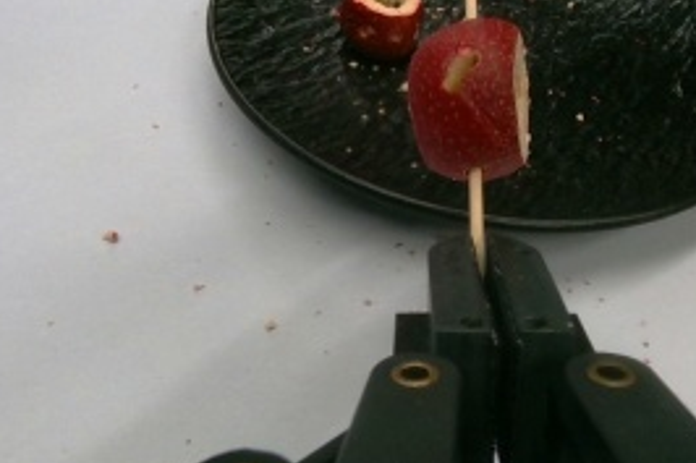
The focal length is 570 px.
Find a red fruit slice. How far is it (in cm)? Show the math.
Pixel: (469, 98)
Endpoints: (461, 21), (473, 169)
Span in the image = √((473 − 461)² + (169 − 21)²) = 148 px
Actual span ≈ 2.4 cm
Distance from the camera = focal length × actual span / span in the image = 570 × 2.4 / 148 = 9.2 cm
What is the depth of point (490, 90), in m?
0.089
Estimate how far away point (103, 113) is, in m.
0.194
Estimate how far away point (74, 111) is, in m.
0.194
